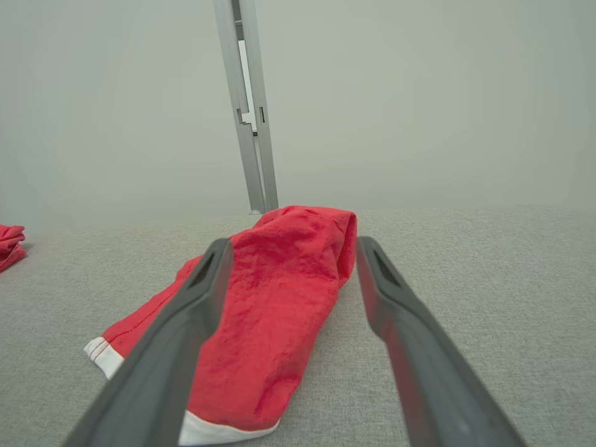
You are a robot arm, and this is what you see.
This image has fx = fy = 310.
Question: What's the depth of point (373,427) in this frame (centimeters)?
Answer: 20.2

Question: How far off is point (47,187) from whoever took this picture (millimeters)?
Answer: 846

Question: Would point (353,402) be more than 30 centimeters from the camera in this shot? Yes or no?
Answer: no

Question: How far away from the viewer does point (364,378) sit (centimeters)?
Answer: 23.1

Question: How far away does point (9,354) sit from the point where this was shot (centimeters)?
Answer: 27.1

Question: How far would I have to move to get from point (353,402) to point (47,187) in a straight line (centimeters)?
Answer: 101.5

